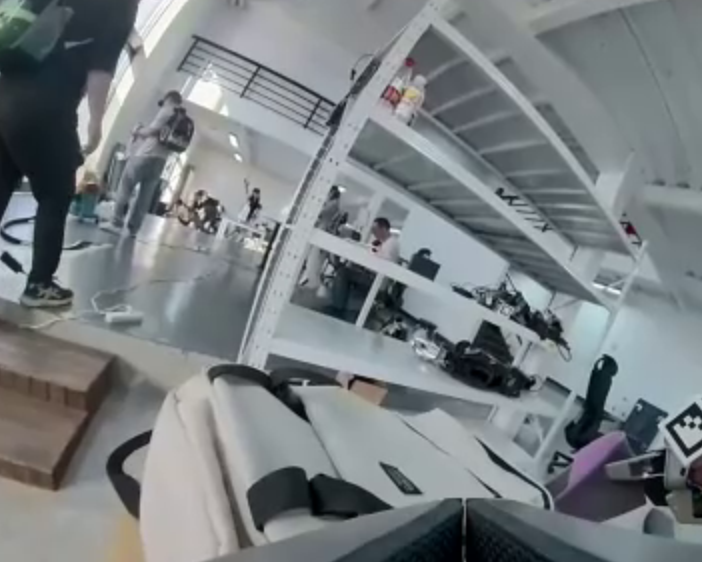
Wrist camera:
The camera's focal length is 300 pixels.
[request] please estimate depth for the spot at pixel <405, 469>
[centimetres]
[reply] Approx. 26.7 cm.
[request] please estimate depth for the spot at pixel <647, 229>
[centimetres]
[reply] Approx. 231.6 cm.
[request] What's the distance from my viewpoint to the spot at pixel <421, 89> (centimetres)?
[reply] Approx. 98.8 cm.
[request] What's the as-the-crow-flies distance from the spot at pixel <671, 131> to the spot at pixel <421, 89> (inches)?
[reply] Approx. 84.0 in.
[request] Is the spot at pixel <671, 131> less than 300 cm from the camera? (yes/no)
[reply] Yes.
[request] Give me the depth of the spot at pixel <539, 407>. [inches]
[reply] Approx. 61.3 in.
